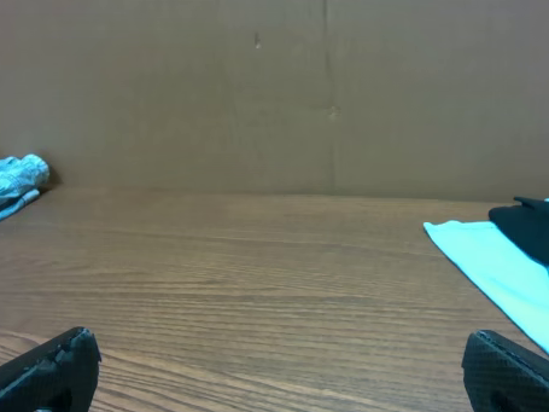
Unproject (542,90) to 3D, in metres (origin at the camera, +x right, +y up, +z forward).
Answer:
(0.350, 0.152, 0.501)

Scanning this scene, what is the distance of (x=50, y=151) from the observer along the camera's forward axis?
0.766 m

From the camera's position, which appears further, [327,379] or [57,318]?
[57,318]

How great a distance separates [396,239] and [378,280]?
93 mm

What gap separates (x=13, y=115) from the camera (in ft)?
2.445

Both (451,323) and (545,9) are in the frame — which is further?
(545,9)

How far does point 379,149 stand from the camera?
59.4 centimetres

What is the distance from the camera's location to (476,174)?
574 mm

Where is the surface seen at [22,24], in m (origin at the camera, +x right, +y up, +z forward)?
(-0.415, 0.299, 0.645)

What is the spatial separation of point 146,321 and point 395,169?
1.363 ft

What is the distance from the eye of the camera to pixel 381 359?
0.326 metres

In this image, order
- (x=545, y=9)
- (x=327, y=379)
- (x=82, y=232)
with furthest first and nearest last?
1. (x=82, y=232)
2. (x=545, y=9)
3. (x=327, y=379)

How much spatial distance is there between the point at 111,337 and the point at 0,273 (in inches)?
9.39

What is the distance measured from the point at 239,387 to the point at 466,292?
24.2cm

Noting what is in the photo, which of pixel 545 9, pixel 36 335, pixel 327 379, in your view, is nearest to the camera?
pixel 327 379

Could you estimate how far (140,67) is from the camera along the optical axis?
62.5 centimetres

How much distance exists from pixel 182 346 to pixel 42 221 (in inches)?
16.72

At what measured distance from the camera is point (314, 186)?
25.65 inches

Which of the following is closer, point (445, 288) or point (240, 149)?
point (445, 288)

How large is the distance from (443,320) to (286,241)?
223 millimetres

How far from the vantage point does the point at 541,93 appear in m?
0.503

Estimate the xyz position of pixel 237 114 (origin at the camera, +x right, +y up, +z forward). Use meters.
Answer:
(-0.059, 0.145, 0.621)

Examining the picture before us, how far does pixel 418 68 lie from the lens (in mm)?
527
